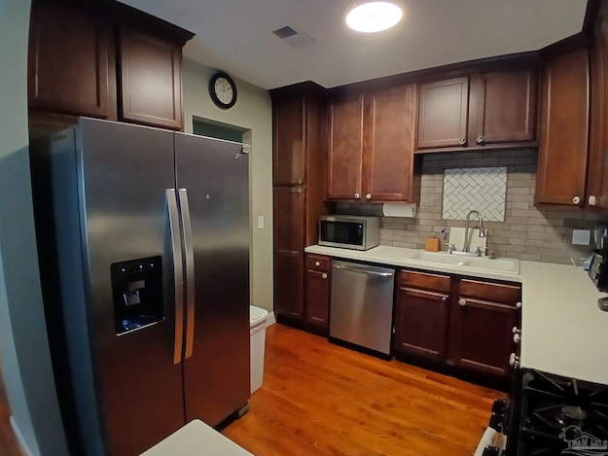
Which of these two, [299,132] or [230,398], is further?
[299,132]

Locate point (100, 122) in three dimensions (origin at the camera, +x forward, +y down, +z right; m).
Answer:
(1.34, -0.44, -0.84)

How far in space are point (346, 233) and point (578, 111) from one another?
76.0 inches

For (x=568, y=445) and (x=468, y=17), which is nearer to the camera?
(x=568, y=445)

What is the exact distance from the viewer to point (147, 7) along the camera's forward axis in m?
1.81

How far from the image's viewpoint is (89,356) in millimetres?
1402

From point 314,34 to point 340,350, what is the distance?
8.48 feet

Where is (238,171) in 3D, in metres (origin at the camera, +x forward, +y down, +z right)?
(1.92, -0.34, -0.39)

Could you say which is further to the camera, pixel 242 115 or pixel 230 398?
pixel 242 115

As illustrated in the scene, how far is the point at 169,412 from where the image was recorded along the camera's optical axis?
1.68 metres

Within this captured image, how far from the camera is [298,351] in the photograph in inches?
117

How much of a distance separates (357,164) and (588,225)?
1882mm

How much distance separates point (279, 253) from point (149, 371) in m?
2.00

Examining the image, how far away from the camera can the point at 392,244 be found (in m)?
3.37

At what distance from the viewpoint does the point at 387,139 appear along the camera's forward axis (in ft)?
9.90

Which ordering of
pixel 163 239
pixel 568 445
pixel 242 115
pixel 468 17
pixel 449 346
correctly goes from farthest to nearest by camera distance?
pixel 242 115, pixel 449 346, pixel 468 17, pixel 163 239, pixel 568 445

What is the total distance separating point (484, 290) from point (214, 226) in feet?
6.45

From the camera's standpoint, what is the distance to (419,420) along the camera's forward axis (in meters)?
2.11

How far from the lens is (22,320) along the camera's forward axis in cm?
149

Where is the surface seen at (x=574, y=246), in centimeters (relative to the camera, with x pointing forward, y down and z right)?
(254, 14, 210)

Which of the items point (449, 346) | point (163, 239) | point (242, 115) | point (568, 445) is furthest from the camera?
point (242, 115)

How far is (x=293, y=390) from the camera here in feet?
7.89

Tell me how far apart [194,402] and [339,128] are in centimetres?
266
